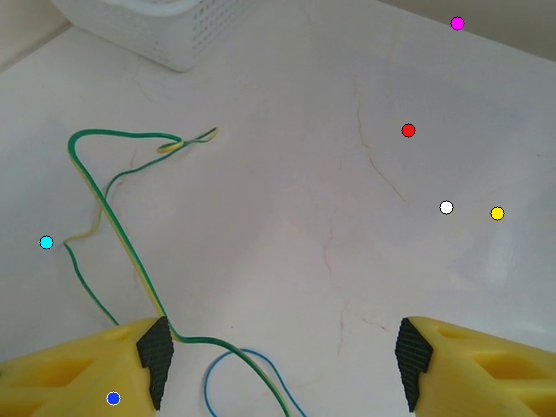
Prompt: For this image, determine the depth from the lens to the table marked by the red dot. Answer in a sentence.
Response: It's about 15.1 inches away.

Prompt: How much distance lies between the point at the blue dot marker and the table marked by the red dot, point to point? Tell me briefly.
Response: 15.2 inches or so.

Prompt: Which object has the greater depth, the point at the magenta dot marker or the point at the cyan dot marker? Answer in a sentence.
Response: The point at the magenta dot marker is more distant.

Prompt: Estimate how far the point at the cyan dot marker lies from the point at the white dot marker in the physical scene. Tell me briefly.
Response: Roughly 14.9 inches in a straight line.

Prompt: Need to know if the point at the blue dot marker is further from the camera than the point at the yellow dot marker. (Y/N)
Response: N.

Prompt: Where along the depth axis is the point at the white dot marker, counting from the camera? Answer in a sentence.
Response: I'd say 13.2 inches.

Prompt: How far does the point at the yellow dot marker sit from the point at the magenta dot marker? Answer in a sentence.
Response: They're about 13.7 inches apart.

